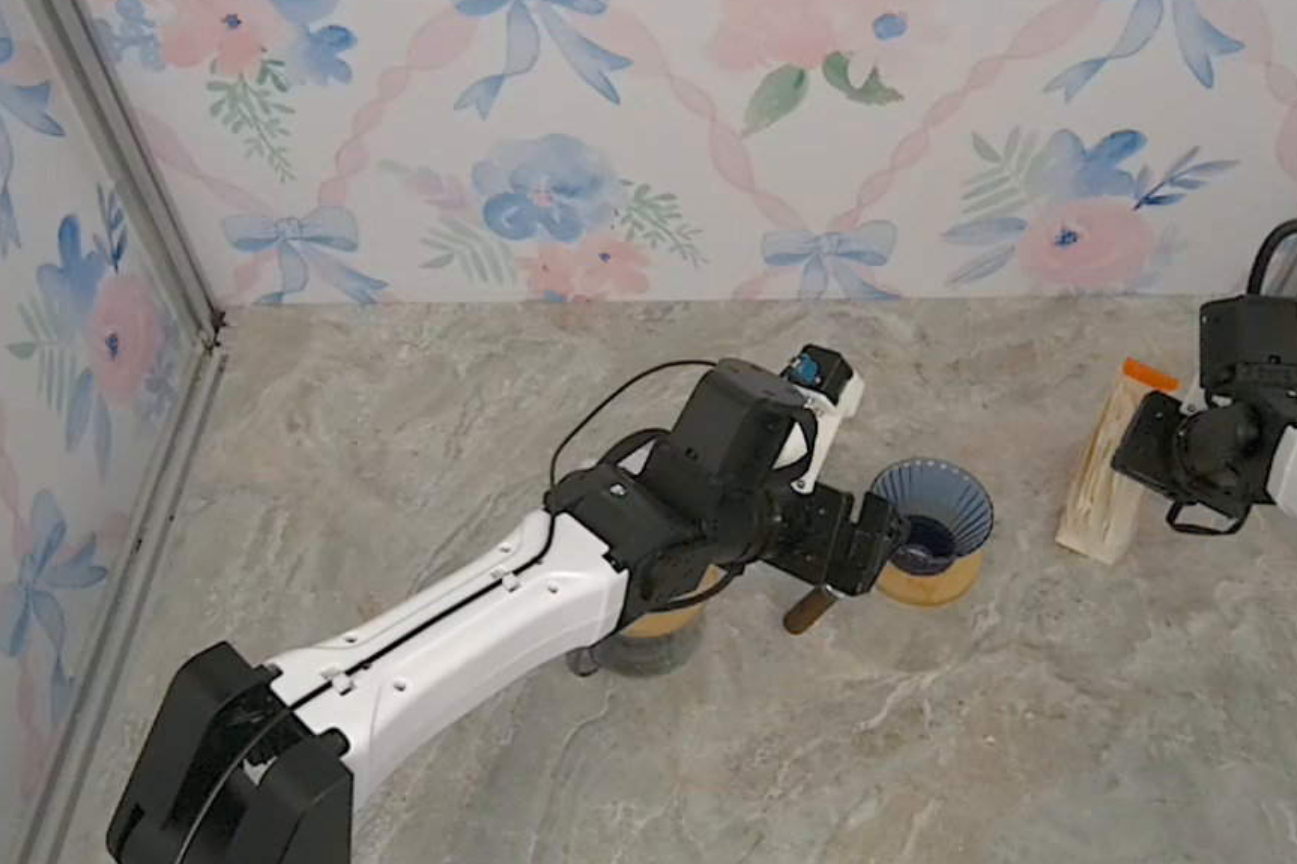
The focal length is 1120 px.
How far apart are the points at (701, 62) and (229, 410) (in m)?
0.590
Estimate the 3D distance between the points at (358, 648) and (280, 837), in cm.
8.7
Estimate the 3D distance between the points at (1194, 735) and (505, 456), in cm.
66.6
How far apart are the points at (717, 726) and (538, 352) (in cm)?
46.2
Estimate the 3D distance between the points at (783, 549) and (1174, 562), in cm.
50.6
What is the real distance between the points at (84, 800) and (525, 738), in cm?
35.5
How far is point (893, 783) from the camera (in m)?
0.907
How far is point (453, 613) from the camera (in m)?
0.521
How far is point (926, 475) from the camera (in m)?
0.903
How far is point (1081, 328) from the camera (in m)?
1.228
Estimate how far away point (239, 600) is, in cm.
100.6
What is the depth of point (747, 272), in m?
1.223
